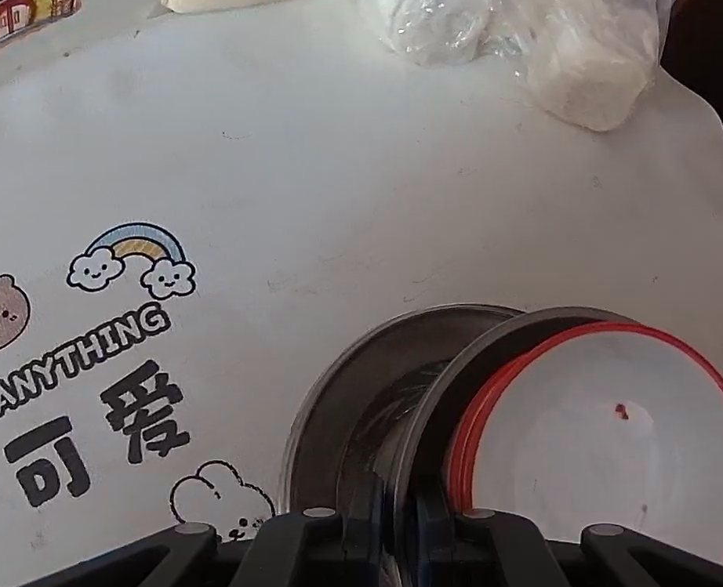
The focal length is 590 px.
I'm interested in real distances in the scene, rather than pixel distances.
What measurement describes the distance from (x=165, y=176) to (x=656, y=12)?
0.939 feet

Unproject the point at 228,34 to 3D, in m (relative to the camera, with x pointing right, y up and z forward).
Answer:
(-0.078, 0.150, 0.309)

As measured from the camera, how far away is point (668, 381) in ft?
0.477

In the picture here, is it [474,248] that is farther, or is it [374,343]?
[474,248]

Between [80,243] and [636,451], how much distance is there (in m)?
0.237

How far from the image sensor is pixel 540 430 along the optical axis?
0.471 feet

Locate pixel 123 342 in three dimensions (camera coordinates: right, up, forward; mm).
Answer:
(-101, -19, 233)

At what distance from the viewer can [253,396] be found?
237 mm

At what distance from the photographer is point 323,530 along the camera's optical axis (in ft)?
0.328

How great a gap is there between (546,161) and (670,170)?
4.05 inches

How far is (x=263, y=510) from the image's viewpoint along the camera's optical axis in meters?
0.219

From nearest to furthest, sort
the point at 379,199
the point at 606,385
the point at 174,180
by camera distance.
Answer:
the point at 606,385, the point at 174,180, the point at 379,199

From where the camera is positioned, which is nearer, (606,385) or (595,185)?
(606,385)

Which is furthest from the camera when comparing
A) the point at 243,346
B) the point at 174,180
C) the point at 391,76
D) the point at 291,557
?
the point at 391,76

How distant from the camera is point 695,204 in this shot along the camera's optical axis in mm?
349

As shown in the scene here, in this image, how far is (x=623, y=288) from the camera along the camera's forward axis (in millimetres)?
307

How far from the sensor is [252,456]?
0.745ft

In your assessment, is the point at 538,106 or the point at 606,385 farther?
the point at 538,106

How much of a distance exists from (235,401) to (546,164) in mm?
222

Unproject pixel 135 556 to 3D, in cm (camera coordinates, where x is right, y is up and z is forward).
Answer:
(-3.6, -4.0, 8.0)

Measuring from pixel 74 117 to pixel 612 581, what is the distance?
30.1 centimetres

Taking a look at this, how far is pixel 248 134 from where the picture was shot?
11.36 inches
